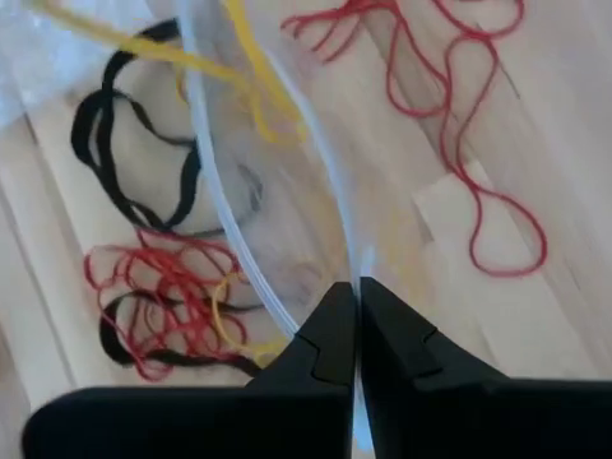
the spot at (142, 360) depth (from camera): 28 centimetres
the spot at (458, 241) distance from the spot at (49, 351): 30 centimetres
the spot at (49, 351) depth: 30 centimetres
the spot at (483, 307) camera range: 24 centimetres
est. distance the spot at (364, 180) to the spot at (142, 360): 19 centimetres
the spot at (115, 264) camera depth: 29 centimetres
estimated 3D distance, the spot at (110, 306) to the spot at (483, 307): 24 centimetres
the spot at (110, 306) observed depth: 28 centimetres
